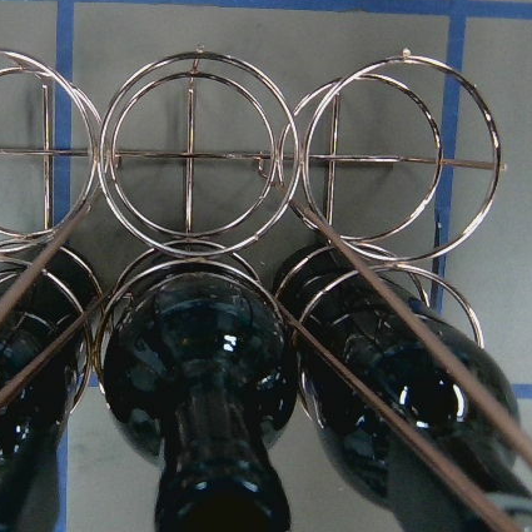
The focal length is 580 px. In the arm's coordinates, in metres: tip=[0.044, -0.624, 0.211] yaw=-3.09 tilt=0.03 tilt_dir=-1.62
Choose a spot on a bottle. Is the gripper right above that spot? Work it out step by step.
Bottle: at (353, 322)
Going straight down, the gripper lands at: (220, 445)
Gap right in the picture: about 0.063 m
Gap up in the picture: about 0.014 m
Picture right, in the arm's axes = (cos(yaw), sin(yaw)) = (cos(-3.09), sin(-3.09)) = (-0.999, -0.052)
Picture up, in the arm's axes = (-sin(yaw), cos(yaw)) = (0.052, -0.999)
Move = gap right * picture right + gap up * picture up = 0.063 * (-0.999, -0.052) + 0.014 * (0.052, -0.999) = (-0.062, -0.017) m
Goal = tip + move = (0.044, -0.624) + (-0.062, -0.017) = (-0.018, -0.641) m
Distance to move = sqrt((-0.062)^2 + (-0.017)^2) = 0.064 m
Lined up (within 0.02 m)? 0.064 >= 0.02, so no
